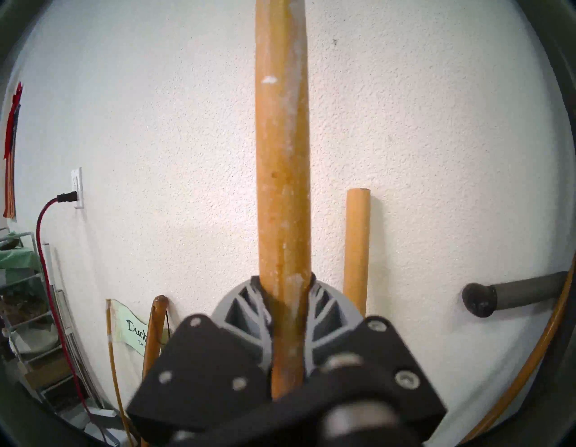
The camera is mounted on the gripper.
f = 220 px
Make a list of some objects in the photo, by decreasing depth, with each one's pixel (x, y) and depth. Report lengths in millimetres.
- green paper flag: [127, 328], 529 mm
- white wall outlet: [77, 183], 525 mm

